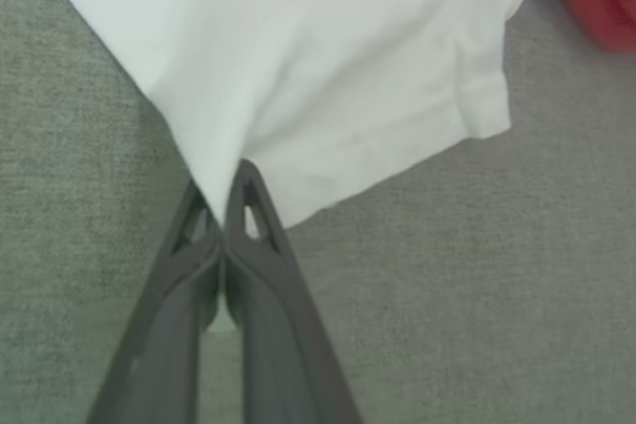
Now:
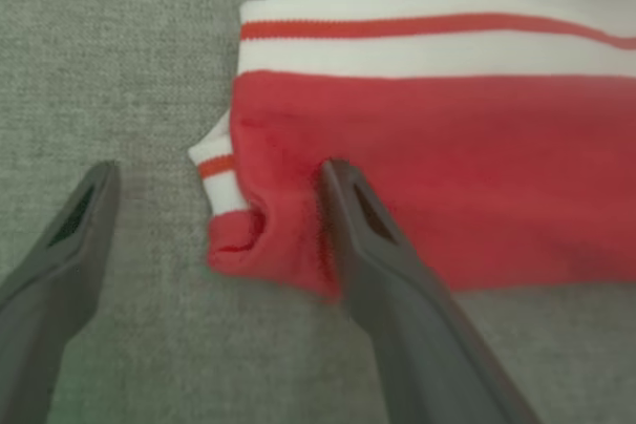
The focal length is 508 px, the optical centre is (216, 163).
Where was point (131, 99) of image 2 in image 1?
out of view
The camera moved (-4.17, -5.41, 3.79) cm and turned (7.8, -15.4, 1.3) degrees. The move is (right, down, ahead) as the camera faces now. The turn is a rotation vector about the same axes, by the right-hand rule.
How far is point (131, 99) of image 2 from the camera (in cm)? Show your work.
Match in image 1: out of view, so can't triangulate
Estimated depth: about 11.3 cm
